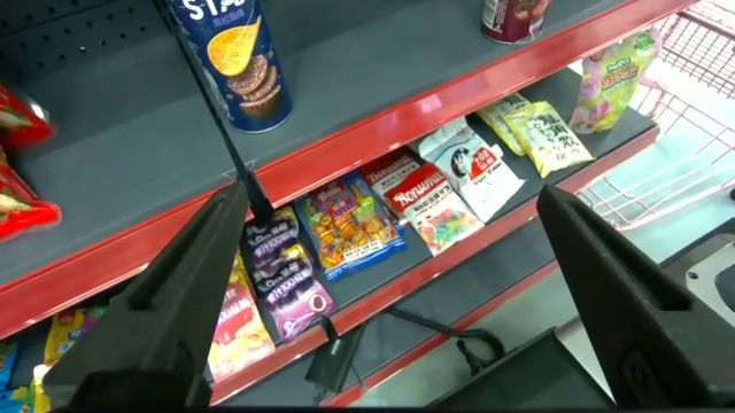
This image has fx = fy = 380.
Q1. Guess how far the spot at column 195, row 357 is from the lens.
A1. 8.8cm

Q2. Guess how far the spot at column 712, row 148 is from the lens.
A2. 134.5cm

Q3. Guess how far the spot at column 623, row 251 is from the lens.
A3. 9.6cm

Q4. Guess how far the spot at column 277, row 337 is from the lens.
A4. 66.6cm

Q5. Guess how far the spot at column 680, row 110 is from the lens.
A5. 132.1cm

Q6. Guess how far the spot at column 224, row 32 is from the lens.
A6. 28.4cm

